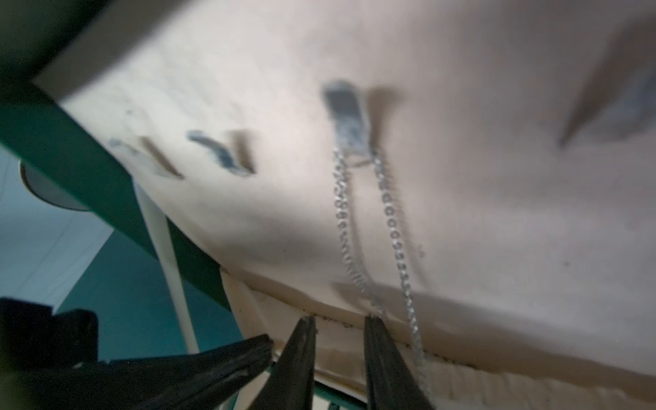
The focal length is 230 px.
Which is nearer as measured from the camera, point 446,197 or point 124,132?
point 446,197

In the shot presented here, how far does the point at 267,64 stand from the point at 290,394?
0.255 feet

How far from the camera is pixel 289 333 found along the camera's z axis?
0.136m

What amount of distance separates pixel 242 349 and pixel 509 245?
0.342 feet

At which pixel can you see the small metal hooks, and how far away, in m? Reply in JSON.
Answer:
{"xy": [345, 117], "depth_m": 0.053}

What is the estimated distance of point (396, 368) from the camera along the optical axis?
0.068 metres

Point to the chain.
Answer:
(393, 231)

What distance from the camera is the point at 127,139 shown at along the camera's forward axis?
86 millimetres

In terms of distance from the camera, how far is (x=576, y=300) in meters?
0.065

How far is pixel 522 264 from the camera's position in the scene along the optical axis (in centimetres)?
6.7

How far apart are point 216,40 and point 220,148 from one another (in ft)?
0.100

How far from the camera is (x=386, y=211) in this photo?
7.1cm

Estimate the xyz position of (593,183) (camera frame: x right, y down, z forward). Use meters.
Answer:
(0.051, -0.003, 0.045)

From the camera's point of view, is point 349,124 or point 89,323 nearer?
point 349,124

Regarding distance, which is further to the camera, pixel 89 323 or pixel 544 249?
pixel 89 323

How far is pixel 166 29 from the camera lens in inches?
2.00

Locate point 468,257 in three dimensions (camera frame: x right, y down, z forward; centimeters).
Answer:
(4.2, 1.7, 7.3)

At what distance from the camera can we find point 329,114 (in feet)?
0.173

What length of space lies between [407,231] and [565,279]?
0.043 m
